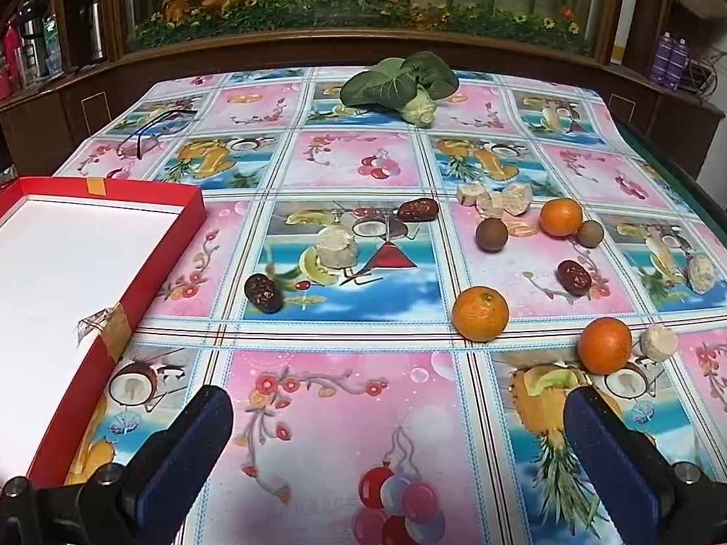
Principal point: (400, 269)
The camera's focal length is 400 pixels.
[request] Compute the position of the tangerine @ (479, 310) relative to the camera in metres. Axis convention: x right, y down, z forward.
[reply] (0.044, 0.020, 0.213)
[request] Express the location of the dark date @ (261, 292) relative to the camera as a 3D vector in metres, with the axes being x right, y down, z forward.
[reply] (-0.080, 0.011, 0.224)
